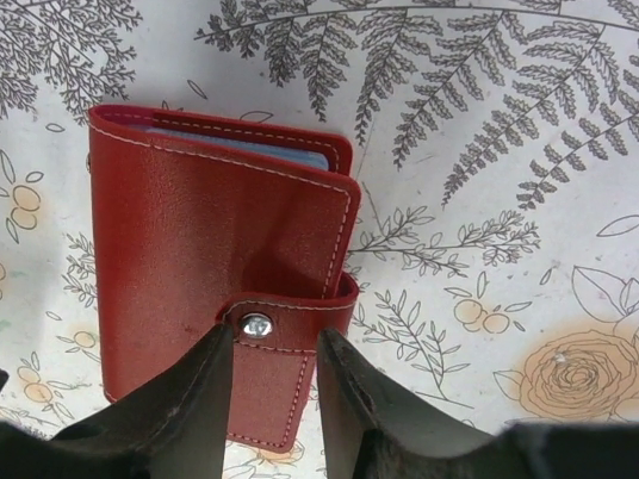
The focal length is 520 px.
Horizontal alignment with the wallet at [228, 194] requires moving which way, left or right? left
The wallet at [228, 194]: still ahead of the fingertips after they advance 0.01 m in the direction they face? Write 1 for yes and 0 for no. 1
